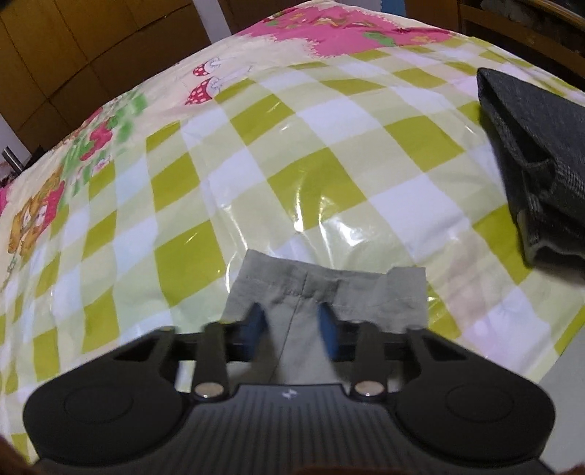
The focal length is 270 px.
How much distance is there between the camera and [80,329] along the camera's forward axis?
201mm

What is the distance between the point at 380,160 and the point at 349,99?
0.090m

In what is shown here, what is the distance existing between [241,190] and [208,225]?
0.127 ft

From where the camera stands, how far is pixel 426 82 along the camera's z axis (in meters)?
0.267

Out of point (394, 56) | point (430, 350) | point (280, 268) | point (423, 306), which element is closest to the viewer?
point (430, 350)

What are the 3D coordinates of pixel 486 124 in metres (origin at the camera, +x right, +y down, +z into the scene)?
(0.209, -0.126, 0.206)

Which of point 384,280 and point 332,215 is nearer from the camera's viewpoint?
point 384,280

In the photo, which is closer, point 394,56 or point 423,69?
point 423,69

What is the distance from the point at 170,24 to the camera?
1297 millimetres

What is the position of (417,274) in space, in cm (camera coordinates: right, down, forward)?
(6.7, 1.5, 12.8)

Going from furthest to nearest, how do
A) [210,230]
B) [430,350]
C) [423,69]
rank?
[423,69], [210,230], [430,350]

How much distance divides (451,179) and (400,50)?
331 mm

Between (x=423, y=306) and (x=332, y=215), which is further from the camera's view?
(x=332, y=215)

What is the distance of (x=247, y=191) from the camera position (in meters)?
0.213

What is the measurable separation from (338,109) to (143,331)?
0.848 feet

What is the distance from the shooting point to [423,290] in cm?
12.4

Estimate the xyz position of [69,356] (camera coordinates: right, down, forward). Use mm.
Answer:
(-214, 109, 187)

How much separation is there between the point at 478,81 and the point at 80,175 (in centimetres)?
59.5

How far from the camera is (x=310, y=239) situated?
0.177 m

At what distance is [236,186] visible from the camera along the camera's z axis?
8.68 inches

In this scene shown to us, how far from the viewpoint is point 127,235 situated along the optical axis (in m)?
0.246

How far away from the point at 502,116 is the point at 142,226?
1.150 ft

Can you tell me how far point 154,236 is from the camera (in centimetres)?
23.0
